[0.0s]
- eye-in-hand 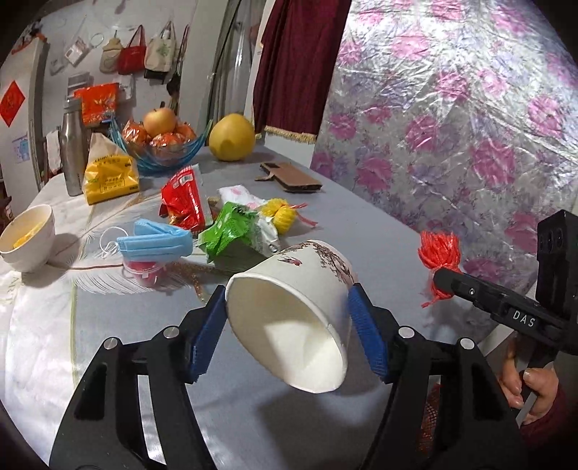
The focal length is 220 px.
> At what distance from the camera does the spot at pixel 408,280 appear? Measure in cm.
~27.7 cm
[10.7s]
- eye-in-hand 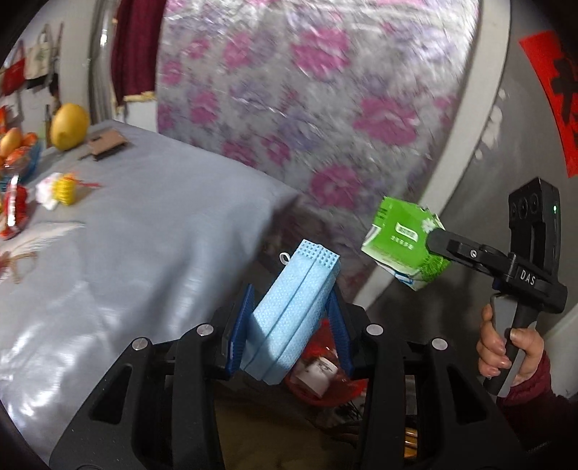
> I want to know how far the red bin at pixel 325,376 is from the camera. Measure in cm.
~43.6 cm
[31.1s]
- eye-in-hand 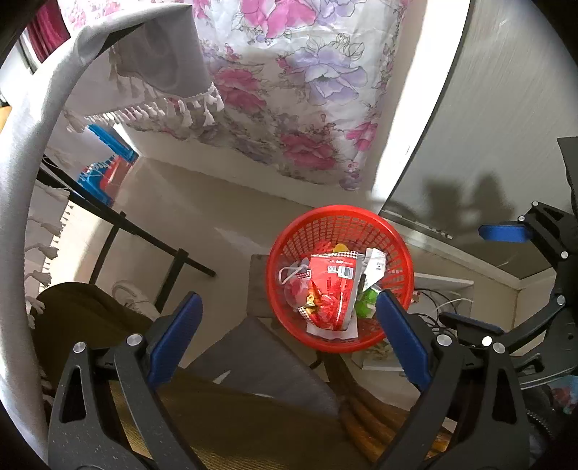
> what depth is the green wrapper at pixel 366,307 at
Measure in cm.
~31.2 cm
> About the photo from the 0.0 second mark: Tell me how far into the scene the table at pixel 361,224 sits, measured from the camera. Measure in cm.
~39.0 cm
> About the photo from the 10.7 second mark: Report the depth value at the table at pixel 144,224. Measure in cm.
~21.8 cm
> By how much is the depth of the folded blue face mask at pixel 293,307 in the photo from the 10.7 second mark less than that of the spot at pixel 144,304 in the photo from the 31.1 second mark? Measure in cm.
38.2 cm
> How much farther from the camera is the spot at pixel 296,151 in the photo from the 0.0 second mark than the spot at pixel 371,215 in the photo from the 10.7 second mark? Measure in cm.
52.0 cm
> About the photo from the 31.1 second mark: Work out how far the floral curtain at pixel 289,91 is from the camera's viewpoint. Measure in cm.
~28.3 cm
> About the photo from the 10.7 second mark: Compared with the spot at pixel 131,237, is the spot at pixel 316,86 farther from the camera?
yes
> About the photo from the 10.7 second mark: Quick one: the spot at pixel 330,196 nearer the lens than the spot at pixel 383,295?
yes
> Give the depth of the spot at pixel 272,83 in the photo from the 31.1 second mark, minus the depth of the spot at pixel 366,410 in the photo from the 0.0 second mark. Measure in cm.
15.6 cm
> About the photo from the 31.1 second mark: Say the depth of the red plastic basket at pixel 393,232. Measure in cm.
~30.3 cm
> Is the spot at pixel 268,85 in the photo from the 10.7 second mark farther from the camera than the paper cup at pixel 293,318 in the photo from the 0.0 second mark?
yes
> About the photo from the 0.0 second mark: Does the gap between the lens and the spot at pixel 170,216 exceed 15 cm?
yes
